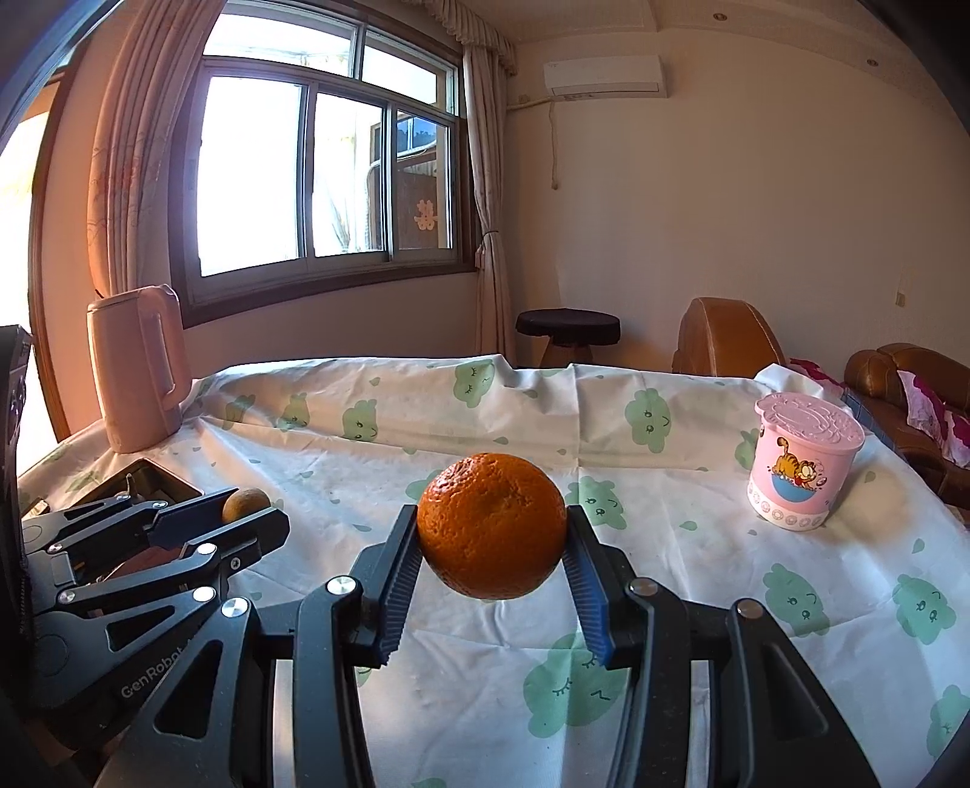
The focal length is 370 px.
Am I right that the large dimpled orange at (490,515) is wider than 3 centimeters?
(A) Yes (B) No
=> A
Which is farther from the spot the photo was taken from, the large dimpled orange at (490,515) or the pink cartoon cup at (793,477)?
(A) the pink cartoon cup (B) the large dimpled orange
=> A
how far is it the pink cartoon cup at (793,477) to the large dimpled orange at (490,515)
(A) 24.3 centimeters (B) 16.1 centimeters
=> A
